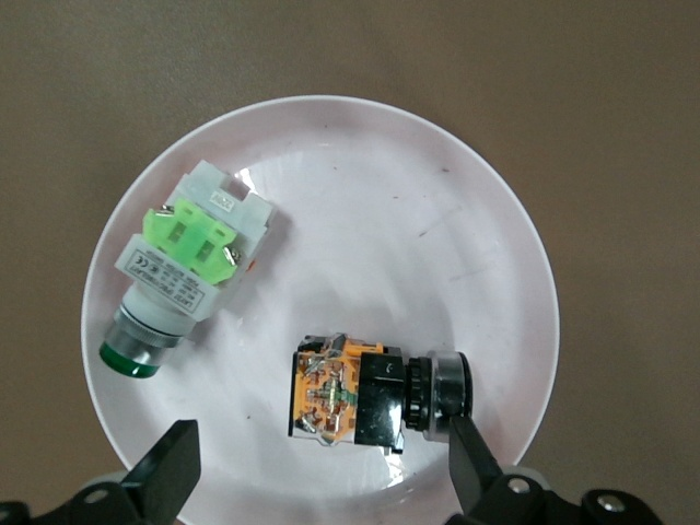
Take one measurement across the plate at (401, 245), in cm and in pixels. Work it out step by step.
Physical span ~ 18.3 cm
Edges: (82, 310), (557, 310)
Span in pixels = 557 - 82 = 475 px
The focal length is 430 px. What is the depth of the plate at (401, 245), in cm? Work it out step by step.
Distance from the camera = focal length * physical span / span in pixels = 430 * 18.3 / 475 = 16.6 cm
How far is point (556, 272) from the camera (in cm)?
17.9
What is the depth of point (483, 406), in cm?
18.0
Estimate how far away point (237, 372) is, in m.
0.181
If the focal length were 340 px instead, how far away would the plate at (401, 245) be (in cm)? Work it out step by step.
Distance from the camera = focal length * physical span / span in pixels = 340 * 18.3 / 475 = 13.1 cm
